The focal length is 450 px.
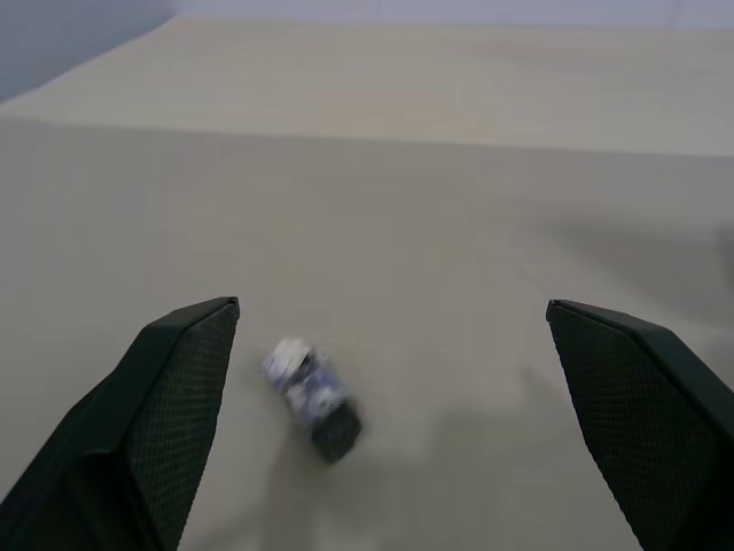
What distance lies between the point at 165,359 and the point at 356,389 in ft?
0.340

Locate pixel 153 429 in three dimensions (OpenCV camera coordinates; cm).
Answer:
(-3.0, 2.2, 6.4)

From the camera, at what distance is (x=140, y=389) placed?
6.3 cm

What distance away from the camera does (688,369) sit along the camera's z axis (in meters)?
0.067

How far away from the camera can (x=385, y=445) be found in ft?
0.495

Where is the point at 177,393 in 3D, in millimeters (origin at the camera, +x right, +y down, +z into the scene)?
(-30, 18, 71)

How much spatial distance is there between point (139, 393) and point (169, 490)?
1.7cm

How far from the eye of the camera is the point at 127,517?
0.061 metres

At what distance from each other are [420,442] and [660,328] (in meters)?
0.094

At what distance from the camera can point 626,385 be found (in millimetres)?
76

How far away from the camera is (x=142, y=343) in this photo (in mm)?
73

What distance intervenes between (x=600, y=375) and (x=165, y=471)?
0.076 metres

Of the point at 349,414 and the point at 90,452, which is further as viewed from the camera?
the point at 349,414

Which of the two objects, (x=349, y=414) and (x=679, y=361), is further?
(x=349, y=414)

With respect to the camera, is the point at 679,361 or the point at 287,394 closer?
the point at 679,361

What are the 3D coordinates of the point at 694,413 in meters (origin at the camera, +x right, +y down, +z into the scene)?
(0.045, 0.019, 0.062)

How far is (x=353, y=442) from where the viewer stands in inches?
5.95

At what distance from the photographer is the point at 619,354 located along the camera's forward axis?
78 mm

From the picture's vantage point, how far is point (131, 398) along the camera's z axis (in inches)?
2.45

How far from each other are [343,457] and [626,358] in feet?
0.328
